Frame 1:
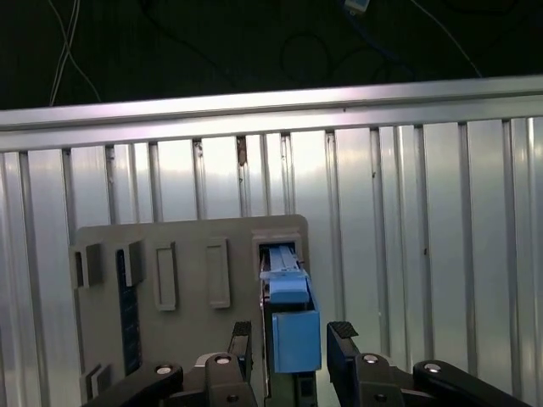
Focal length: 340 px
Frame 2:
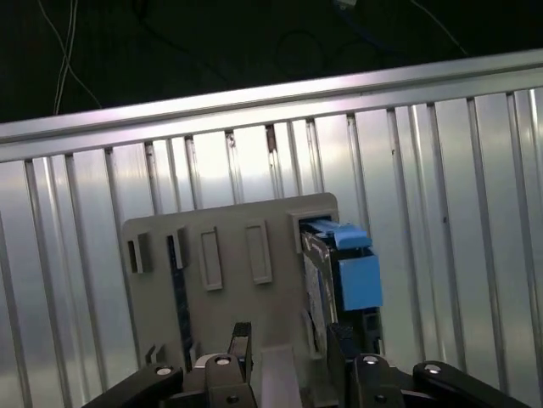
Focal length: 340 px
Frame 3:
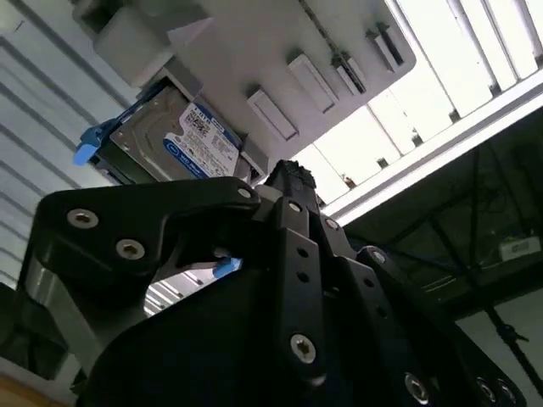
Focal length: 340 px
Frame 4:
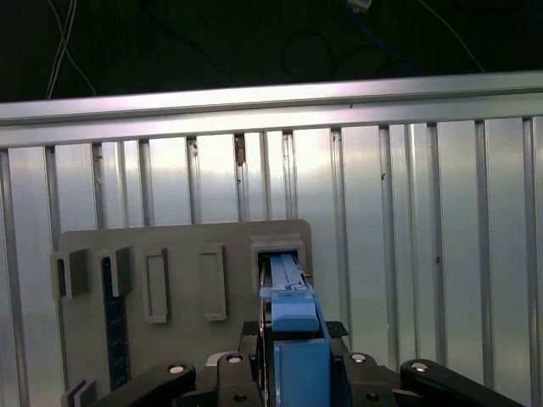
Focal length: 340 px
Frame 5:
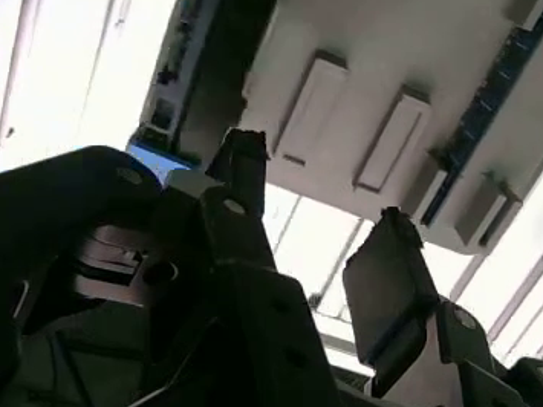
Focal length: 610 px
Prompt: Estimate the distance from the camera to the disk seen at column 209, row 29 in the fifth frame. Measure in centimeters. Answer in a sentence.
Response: From the lens, the disk seen at column 209, row 29 in the fifth frame is about 15.4 centimeters away.

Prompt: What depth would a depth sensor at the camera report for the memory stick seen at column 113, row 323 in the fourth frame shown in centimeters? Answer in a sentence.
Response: From the look of it, the memory stick seen at column 113, row 323 in the fourth frame shown is 25.6 centimeters from the camera.

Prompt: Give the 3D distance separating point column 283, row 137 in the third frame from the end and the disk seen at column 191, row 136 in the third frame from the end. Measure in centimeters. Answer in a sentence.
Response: The vector from point column 283, row 137 in the third frame from the end to the disk seen at column 191, row 136 in the third frame from the end has a length of 10.0 centimeters.

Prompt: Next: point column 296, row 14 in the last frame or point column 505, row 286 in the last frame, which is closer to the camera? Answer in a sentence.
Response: Of the two, point column 296, row 14 in the last frame and point column 505, row 286 in the last frame, the one nearest the camera is point column 296, row 14 in the last frame.

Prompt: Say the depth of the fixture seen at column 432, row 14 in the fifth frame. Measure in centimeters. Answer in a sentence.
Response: The camera sees the fixture seen at column 432, row 14 in the fifth frame at a depth of 29.4 centimeters.

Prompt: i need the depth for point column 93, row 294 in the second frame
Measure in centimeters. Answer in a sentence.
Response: Looking through the camera, point column 93, row 294 in the second frame is about 33.1 centimeters away.

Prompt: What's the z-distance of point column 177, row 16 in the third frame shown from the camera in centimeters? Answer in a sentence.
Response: Point column 177, row 16 in the third frame shown is at a depth of 27.5 centimeters.

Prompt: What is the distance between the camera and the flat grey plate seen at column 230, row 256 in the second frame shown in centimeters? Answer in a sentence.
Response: The distance between the camera and the flat grey plate seen at column 230, row 256 in the second frame shown comes out to 32.0 centimeters.

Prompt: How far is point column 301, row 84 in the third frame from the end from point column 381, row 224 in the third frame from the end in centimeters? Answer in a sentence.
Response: The Euclidean distance from point column 301, row 84 in the third frame from the end to point column 381, row 224 in the third frame from the end measures 119.4 centimeters.

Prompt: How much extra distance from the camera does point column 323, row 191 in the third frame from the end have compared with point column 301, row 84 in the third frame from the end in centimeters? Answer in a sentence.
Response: The additional distance from the camera to point column 323, row 191 in the third frame from the end, beyond point column 301, row 84 in the third frame from the end, is 7.1 centimeters.

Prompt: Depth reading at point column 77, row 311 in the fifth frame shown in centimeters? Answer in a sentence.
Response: From the lens, point column 77, row 311 in the fifth frame shown is about 9.9 centimeters away.

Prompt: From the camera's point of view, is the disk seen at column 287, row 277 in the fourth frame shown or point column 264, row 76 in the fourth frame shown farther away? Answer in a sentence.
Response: Between point column 264, row 76 in the fourth frame shown and the disk seen at column 287, row 277 in the fourth frame shown, the one lying at greater depth is point column 264, row 76 in the fourth frame shown.

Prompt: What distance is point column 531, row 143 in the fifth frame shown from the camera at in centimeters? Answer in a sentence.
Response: The estimated depth of point column 531, row 143 in the fifth frame shown from the camera is 32.5 centimeters.

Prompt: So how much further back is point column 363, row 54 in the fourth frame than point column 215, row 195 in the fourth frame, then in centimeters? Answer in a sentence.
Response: The difference in camera distance, point column 363, row 54 in the fourth frame minus point column 215, row 195 in the fourth frame, is 82.1 centimeters.

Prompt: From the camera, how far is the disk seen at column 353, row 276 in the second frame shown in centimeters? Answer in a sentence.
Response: The camera sees the disk seen at column 353, row 276 in the second frame shown at a depth of 17.1 centimeters.

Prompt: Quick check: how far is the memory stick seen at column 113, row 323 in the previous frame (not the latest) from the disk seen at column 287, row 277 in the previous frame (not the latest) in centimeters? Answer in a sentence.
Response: The memory stick seen at column 113, row 323 in the previous frame (not the latest) and the disk seen at column 287, row 277 in the previous frame (not the latest) are 16.2 centimeters apart.

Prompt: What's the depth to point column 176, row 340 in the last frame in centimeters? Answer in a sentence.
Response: Along the camera's viewing axis, point column 176, row 340 in the last frame is 10.0 centimeters out.

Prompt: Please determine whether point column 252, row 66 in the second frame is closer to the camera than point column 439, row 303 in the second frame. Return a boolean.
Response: False

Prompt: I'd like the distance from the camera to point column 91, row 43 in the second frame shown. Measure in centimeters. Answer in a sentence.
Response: The estimated depth of point column 91, row 43 in the second frame shown from the camera is 114.9 centimeters.

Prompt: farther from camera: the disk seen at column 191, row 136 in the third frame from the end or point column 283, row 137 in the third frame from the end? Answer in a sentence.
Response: Between point column 283, row 137 in the third frame from the end and the disk seen at column 191, row 136 in the third frame from the end, the one that lies farther from the camera is point column 283, row 137 in the third frame from the end.

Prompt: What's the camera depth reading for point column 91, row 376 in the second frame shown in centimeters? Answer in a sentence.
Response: Relative to the camera, point column 91, row 376 in the second frame shown sits at a depth of 33.4 centimeters.

